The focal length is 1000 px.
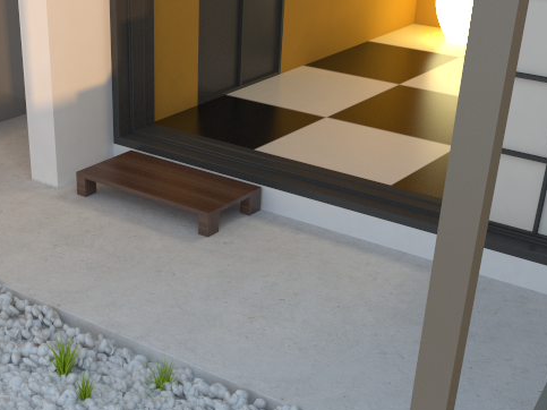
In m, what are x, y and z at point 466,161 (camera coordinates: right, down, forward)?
(0.12, -0.02, 0.64)

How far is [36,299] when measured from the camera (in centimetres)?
337

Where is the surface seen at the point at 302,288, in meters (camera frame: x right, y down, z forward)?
(0.10, 0.29, 3.54)

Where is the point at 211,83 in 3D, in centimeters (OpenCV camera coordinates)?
(-31, -59, 511)

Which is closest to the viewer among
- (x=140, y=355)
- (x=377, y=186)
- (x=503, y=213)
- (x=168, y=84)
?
(x=140, y=355)

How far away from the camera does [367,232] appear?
3.93 meters

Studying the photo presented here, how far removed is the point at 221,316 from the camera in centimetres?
332

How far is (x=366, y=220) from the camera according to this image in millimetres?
3912

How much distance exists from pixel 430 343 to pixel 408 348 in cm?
254

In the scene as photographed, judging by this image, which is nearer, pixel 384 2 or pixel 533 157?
pixel 533 157

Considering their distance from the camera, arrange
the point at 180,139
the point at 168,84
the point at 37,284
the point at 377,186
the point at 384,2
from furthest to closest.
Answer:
the point at 384,2, the point at 168,84, the point at 180,139, the point at 377,186, the point at 37,284

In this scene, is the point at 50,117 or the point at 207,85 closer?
the point at 50,117

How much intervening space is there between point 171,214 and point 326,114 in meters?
1.16

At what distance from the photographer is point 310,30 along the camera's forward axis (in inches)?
225

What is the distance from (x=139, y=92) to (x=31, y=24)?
2.05 ft

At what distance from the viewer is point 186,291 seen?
3474 mm

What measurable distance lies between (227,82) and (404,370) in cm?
251

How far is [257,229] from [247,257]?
27 cm

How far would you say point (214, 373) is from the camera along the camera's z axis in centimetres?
298

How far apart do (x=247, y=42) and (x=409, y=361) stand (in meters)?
2.59

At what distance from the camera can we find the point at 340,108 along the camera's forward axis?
16.5 ft

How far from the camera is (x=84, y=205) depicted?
4.15 metres

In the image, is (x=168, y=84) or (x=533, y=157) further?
(x=168, y=84)
